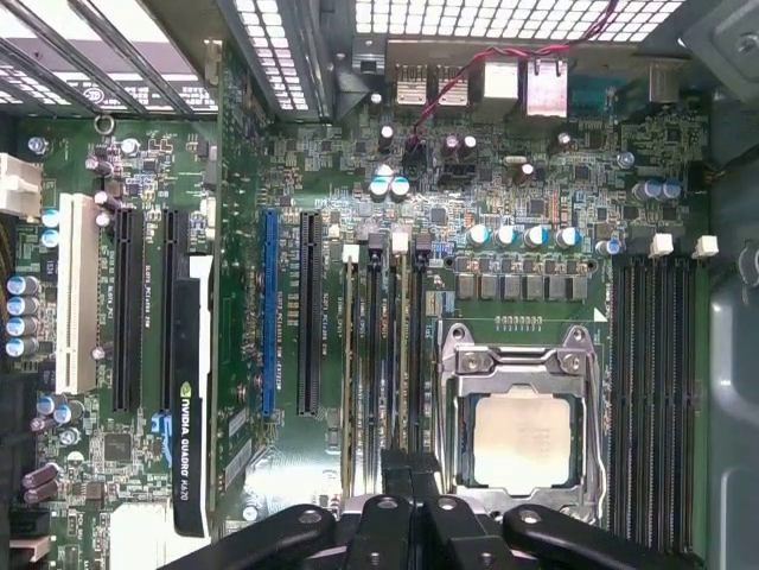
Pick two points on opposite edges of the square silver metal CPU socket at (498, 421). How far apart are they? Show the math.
Actual size ≈ 7.6 cm
Opposite edges: (433, 420), (600, 424)
Apparent size = √((600 - 433)² + (424 - 420)²) = 167 px
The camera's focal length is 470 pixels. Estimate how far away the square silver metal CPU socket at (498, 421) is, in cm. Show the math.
Distance from the camera = focal length · actual size / apparent size = 470 · 7.6 / 167 = 21.4 cm
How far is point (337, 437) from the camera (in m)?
0.21
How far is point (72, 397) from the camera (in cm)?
21.1
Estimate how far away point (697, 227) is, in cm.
21.9
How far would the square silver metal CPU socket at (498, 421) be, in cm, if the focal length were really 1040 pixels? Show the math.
Distance from the camera = focal length · actual size / apparent size = 1040 · 7.6 / 167 = 47.3 cm
